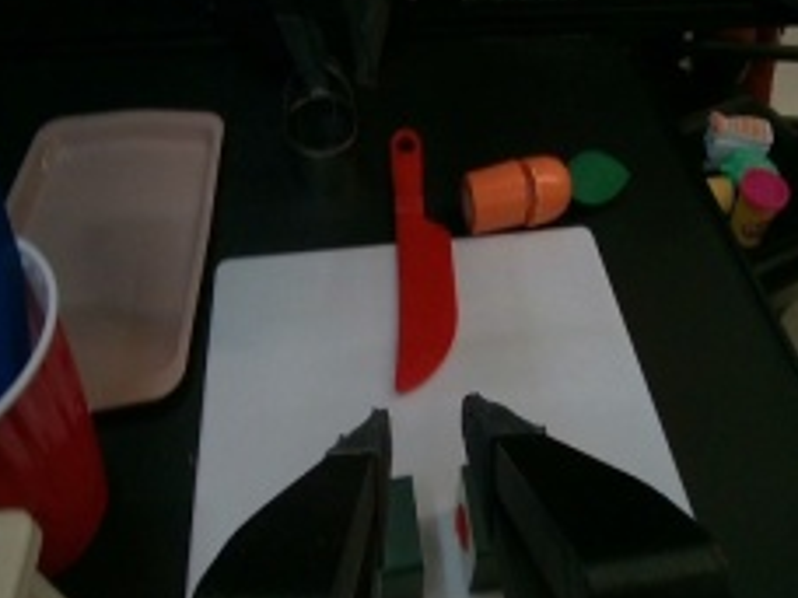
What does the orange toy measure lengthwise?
7.9 centimetres.
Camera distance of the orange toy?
37.2 centimetres.
